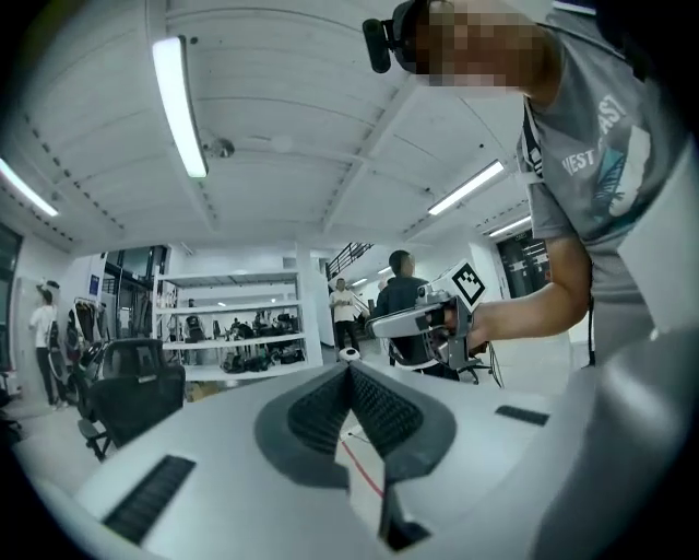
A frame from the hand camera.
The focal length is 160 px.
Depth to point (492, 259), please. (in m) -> 3.990 metres
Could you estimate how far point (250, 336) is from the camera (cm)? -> 195.2 centimetres
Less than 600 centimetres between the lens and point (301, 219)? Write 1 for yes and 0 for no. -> 1
